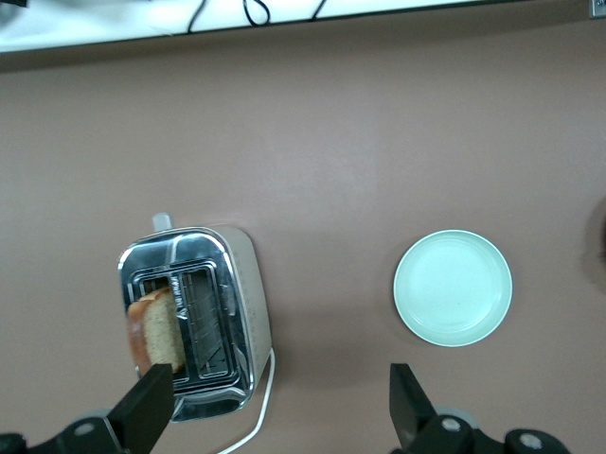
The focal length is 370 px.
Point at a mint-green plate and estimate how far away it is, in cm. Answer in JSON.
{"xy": [453, 288], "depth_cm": 63.3}
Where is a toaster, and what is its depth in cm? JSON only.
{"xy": [209, 269], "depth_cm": 46.9}
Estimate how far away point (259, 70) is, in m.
0.641
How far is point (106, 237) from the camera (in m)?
0.659
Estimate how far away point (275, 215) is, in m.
0.648
